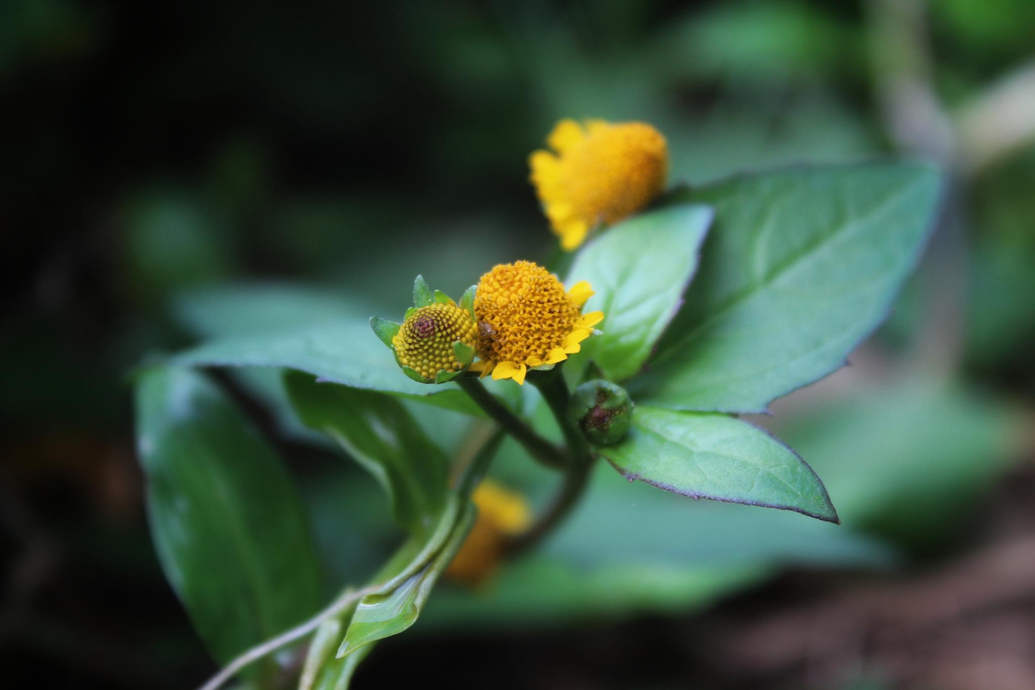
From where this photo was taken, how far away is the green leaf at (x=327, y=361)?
approx. 9.7 centimetres
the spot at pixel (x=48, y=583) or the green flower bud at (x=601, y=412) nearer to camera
the green flower bud at (x=601, y=412)
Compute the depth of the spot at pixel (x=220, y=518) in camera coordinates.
approx. 11.2 centimetres
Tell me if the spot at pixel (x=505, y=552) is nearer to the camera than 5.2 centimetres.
no
